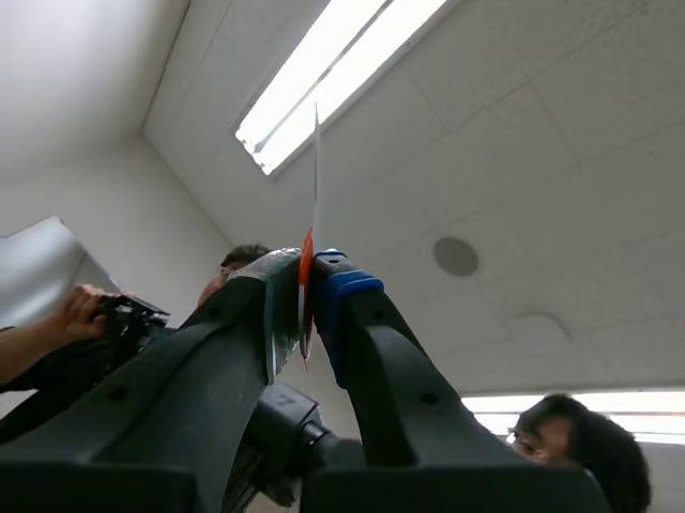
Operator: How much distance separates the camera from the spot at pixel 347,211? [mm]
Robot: 1758
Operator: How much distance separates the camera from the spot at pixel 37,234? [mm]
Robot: 2081
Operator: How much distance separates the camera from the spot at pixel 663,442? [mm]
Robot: 1575
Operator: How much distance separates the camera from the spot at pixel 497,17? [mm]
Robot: 1038
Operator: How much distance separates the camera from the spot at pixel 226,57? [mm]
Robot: 1647
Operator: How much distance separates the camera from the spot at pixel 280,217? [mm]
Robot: 2055
